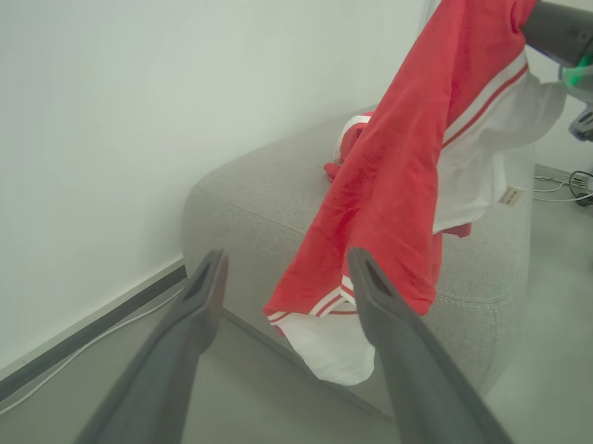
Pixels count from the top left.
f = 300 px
The point at column 517, row 394 is further than the point at column 377, row 288 by how much? [centimetres] Answer in a sentence.

The point at column 517, row 394 is farther from the camera than the point at column 377, row 288 by 48.0 centimetres.

Compute the depth of the point at column 500, row 359 in camera coordinates. [centimetres] Answer in a sentence.

The distance between the lens and the point at column 500, row 359 is 34.8 centimetres.

Going by depth from the camera, is the point at column 248, row 420 the nearer one relative to the point at column 159, row 189? (Y/N)

Y

Depth to the point at column 250, row 410, please. [centimetres] Answer in a sentence.

The depth at the point at column 250, row 410 is 53.3 centimetres.

In three-dimensional space, how far apart are the point at column 503, row 328 and the point at column 500, row 359? [centimetres] Answer in a sentence.

From the point at column 503, row 328 to the point at column 500, row 359 it is 4.0 centimetres.

Find the depth of the point at column 503, row 328. [centimetres] Answer in a sentence.

Seen from the camera, the point at column 503, row 328 lies at a depth of 33.9 centimetres.

